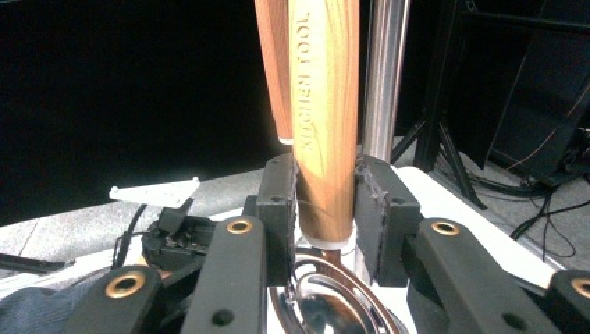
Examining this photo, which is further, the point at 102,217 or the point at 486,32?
the point at 102,217

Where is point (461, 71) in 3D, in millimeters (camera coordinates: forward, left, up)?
(1336, -741, 421)

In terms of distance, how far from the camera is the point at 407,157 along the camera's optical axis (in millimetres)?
1709

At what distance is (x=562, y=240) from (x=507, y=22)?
35.45 inches

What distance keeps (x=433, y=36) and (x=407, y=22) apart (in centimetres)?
146.1

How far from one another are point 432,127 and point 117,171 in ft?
4.717

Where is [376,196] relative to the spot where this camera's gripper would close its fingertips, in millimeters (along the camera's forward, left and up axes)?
(-29, -14, -2)

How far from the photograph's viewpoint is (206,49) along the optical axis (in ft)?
3.726

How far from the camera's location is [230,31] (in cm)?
112.9

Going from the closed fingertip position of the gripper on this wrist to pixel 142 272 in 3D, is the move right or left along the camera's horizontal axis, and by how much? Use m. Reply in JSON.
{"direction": "left", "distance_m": 0.039}

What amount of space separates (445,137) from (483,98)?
0.234 m

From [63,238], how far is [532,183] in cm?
227.4

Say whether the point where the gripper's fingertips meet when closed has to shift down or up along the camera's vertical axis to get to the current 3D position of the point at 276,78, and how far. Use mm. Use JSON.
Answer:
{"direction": "up", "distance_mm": 48}

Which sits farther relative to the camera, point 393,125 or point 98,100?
point 98,100

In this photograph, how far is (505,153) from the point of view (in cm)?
149.2

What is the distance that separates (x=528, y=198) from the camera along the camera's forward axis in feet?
4.744

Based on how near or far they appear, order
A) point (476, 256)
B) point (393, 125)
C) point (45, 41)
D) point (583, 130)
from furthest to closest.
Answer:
point (583, 130) > point (45, 41) > point (393, 125) > point (476, 256)

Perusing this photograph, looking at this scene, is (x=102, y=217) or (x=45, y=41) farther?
(x=102, y=217)

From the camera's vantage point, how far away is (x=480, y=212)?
4.564 feet

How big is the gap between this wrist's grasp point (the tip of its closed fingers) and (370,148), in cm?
8.2

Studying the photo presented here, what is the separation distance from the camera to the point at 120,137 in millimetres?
1207

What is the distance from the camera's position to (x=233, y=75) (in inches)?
48.33

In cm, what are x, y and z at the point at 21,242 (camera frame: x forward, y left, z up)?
(142.2, 129.1, -36.1)

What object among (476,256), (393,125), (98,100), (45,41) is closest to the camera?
(476,256)

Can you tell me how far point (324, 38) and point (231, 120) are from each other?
128.9cm

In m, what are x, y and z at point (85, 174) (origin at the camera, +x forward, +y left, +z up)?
(1.241, 0.863, -0.034)

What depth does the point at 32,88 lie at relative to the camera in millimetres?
1016
